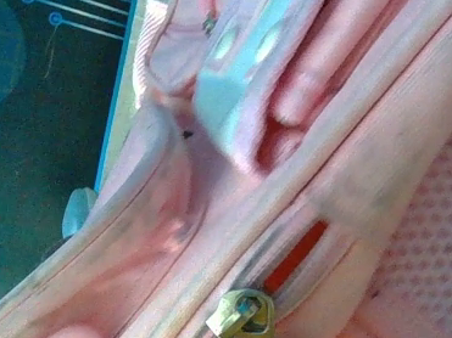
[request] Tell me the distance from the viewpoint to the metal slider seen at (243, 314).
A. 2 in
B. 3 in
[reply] B.
